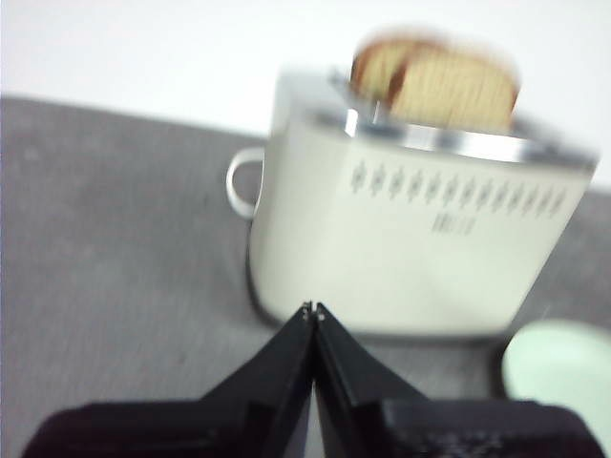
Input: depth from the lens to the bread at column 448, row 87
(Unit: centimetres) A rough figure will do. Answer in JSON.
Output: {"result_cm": 32}
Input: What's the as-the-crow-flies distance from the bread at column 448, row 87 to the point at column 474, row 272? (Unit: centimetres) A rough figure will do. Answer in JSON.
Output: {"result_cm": 14}
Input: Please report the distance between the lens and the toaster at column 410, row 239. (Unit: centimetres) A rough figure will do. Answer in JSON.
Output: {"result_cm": 31}
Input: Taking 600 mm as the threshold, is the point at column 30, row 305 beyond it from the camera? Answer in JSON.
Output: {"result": false}
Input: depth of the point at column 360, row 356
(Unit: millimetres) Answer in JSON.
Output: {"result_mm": 96}
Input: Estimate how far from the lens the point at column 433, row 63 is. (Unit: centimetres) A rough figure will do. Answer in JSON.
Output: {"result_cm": 31}
